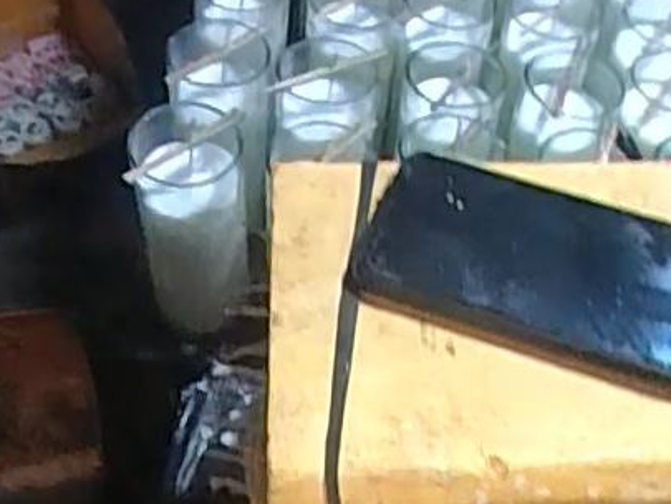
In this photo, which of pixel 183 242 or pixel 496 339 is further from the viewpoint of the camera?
pixel 183 242

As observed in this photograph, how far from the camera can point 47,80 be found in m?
1.633

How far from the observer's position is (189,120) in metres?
0.608

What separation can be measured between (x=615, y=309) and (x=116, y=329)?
141.0cm

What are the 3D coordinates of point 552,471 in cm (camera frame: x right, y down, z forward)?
(7.5, 7.6, 31.7)

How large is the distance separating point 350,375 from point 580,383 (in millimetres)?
85

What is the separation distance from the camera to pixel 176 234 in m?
0.605

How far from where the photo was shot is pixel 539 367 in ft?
1.112

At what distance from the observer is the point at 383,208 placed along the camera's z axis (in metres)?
0.383

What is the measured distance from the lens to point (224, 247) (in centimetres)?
61.7

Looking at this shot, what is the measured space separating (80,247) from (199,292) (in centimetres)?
100.1

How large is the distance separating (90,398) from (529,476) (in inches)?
46.18

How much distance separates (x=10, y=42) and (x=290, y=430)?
1.507 meters

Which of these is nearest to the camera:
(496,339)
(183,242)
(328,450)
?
(328,450)

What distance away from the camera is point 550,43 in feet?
2.325

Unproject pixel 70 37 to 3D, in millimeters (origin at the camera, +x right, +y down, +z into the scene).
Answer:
(-517, -419, 1824)

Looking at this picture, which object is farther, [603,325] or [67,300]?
[67,300]

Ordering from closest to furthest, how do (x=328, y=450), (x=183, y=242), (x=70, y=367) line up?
(x=328, y=450) → (x=183, y=242) → (x=70, y=367)

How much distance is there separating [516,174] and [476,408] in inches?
4.41

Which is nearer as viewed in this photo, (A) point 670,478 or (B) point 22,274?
(A) point 670,478

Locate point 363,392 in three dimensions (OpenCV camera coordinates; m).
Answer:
(0.010, 0.050, 0.328)

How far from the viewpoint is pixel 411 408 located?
12.82 inches

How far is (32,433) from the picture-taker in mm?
1381
